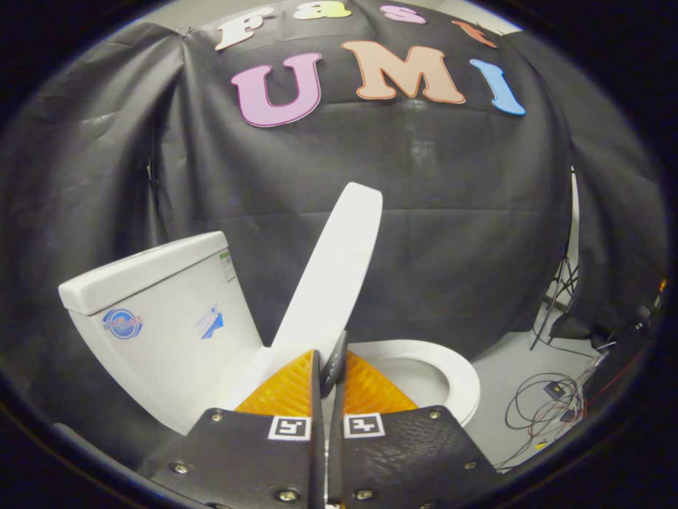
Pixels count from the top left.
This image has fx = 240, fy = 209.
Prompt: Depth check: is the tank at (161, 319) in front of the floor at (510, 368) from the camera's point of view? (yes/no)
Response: Yes.

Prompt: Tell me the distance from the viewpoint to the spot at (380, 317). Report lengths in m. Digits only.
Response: 0.710

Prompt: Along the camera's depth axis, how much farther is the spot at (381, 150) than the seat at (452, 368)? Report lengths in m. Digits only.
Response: 0.251

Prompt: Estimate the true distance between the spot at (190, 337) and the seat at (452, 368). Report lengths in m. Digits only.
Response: 0.449

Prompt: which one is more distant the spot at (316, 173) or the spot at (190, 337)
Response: spot at (316, 173)

